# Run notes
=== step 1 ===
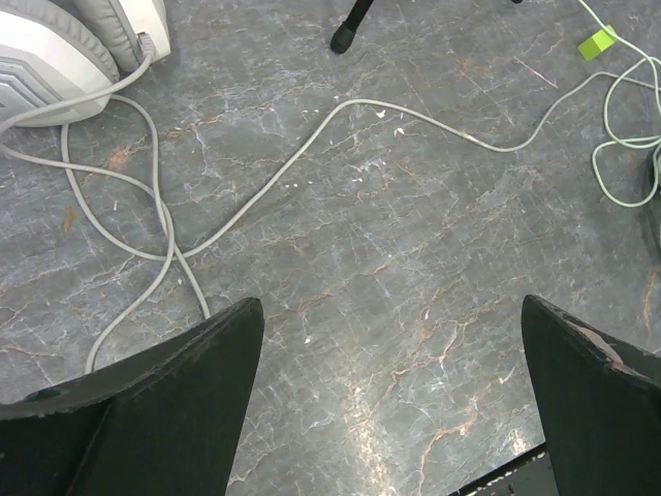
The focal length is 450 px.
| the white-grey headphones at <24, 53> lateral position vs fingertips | 20.4 cm to the left |
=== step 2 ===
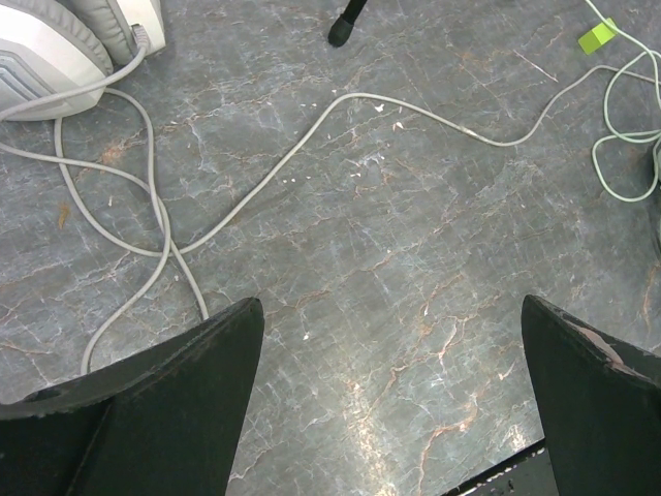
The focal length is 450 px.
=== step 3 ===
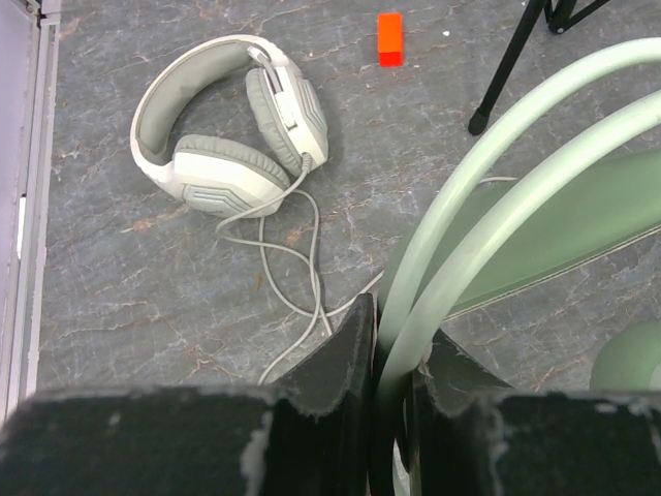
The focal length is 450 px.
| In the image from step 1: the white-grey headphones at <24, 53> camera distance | 24.6 cm |
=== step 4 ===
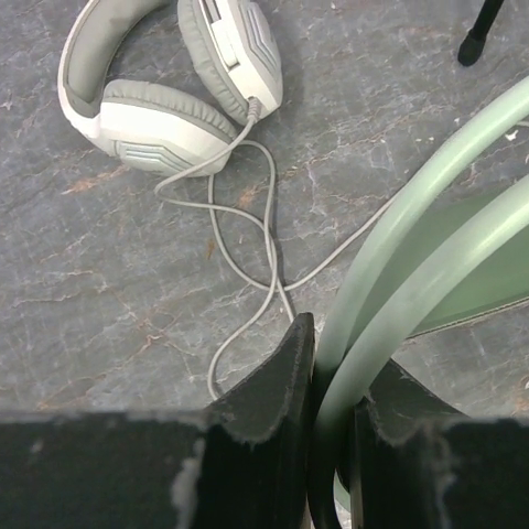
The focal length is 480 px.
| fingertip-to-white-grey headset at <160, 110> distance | 26.0 cm |
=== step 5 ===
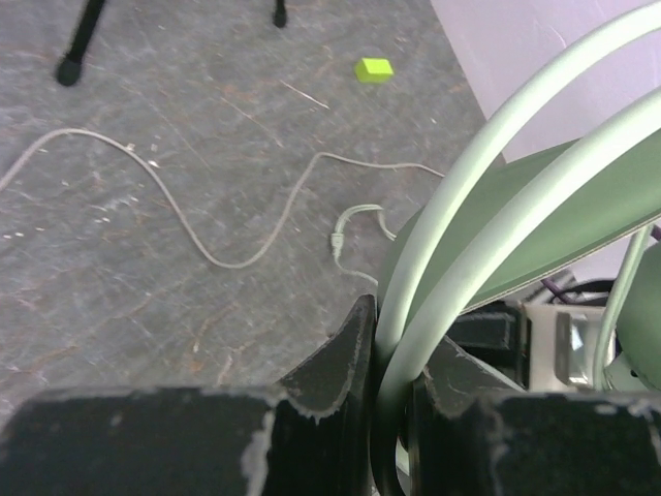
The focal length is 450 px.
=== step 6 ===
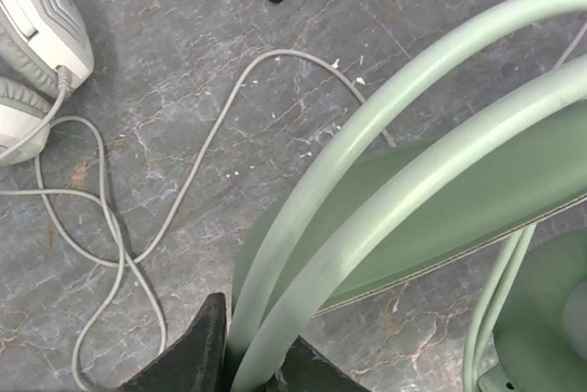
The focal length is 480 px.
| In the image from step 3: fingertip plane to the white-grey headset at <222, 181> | 20.5 cm |
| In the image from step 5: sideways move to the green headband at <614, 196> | 5.2 cm to the right |
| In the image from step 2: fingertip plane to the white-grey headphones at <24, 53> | 16.0 cm |
